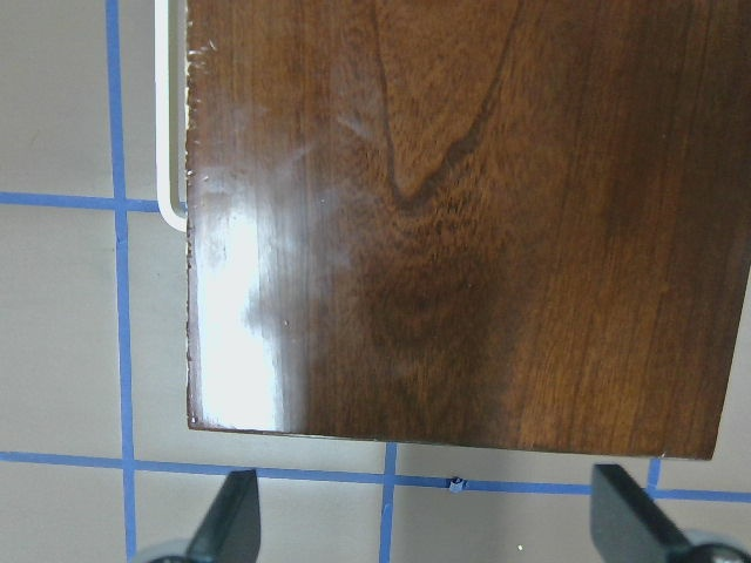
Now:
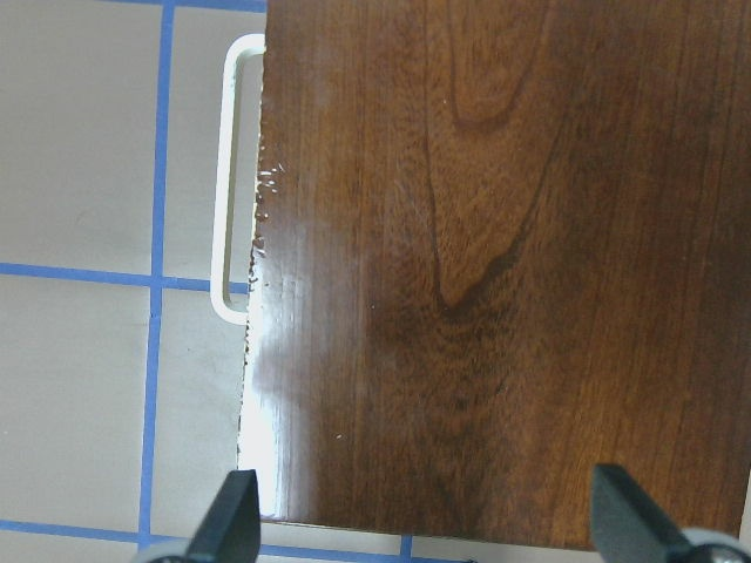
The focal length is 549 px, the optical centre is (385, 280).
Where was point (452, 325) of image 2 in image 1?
[409, 218]
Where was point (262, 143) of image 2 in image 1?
[189, 18]
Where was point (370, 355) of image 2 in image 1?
[321, 254]
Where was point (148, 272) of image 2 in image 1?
[111, 195]
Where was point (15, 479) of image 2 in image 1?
out of view
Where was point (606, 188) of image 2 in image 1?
[577, 58]
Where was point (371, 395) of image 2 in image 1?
[325, 297]
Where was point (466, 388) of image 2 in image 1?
[426, 286]
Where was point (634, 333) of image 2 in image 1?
[607, 222]
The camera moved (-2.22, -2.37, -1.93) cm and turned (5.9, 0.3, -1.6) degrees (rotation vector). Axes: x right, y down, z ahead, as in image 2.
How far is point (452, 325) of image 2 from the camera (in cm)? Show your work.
Match in image 1: (409, 218)
Lens distortion: small
Corrected for the turn = (409, 218) rotated by (-5.9, -0.3, 1.6) degrees = (407, 275)
Shift in y = 275 - 325 = -50 px
Pixels from centre = 275 - 280 = -5 px
Depth = (focal length × move down - pixels from centre × move ahead) / shift = (549 × (-2.37) - (-5) × (-1.93)) / (-50) = (-1301.13 - 9.65) / (-50) = -1310.78 / (-50) = 26.2 cm
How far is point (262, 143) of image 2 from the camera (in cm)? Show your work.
Match in image 1: (189, 18)
Lens distortion: small
Corrected for the turn = (189, 18) rotated by (-5.9, -0.3, 1.6) degrees = (200, 79)
Shift in y = 79 - 143 = -64 px
Pixels from centre = 79 - 280 = -201 px
Depth = (focal length × move down - pixels from centre × move ahead) / shift = (549 × (-2.37) - (-201) × (-1.93)) / (-64) = (-1301.13 - 387.93) / (-64) = -1689.06 / (-64) = 26.4 cm
